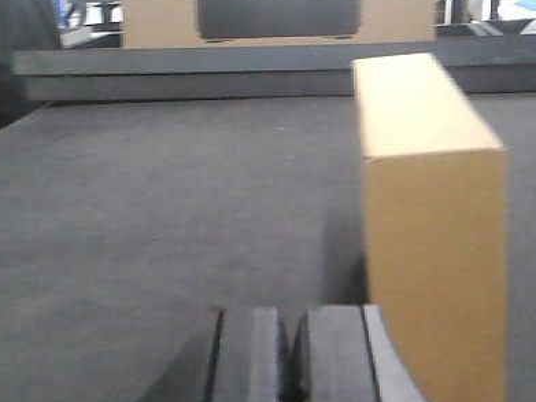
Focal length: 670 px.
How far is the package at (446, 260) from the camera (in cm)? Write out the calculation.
True size ≈ 5.2 cm
Edge pixels: (368, 266), (505, 257)
Size in the image = √((505 - 368)² + (266 - 257)²) = 137 px
Depth = focal length · true size / size in the image = 670 · 5.2 / 137 = 25.4 cm
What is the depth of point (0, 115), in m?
1.119
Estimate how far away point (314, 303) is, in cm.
43.6
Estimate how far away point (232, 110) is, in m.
0.938
